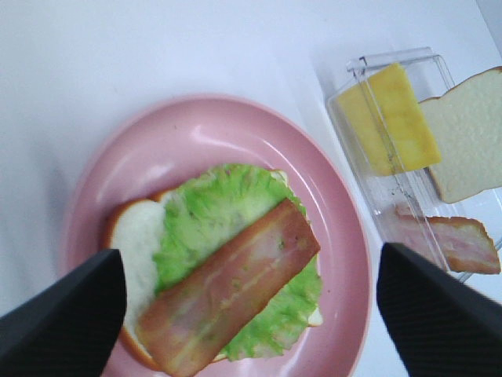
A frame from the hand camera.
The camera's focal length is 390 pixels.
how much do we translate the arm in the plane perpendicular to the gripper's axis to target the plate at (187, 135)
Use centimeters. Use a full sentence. Relative to where the gripper currently aims, the plate at (187, 135) lies 4.0 cm left and 0.3 cm up.
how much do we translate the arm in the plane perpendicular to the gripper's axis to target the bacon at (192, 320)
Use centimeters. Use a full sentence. Relative to where the gripper currently aims, the bacon at (192, 320) lies 3.0 cm left and 7.7 cm down.
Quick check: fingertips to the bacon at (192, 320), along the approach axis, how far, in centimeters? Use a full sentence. Moving straight along its axis, the tool tip reaches the level of the bacon at (192, 320) after 6.6 cm.
